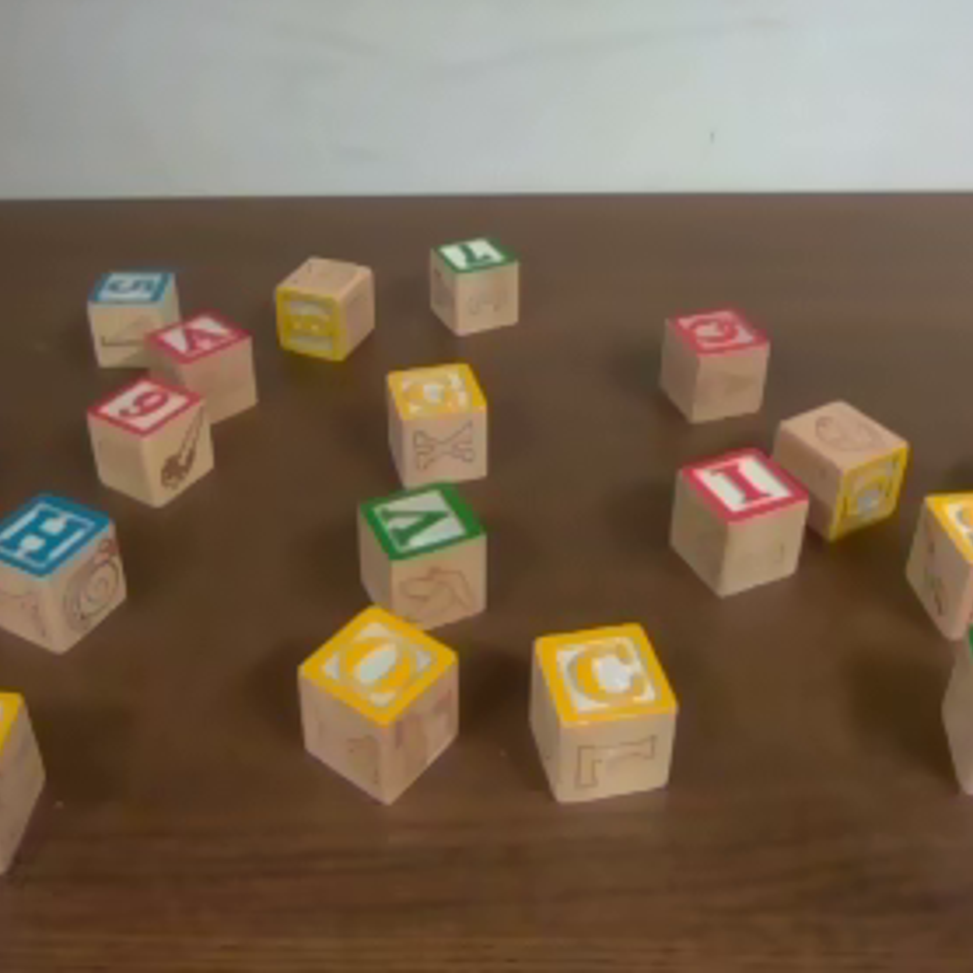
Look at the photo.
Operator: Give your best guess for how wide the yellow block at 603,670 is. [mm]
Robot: 29 millimeters
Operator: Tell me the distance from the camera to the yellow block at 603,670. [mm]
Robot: 291 millimeters
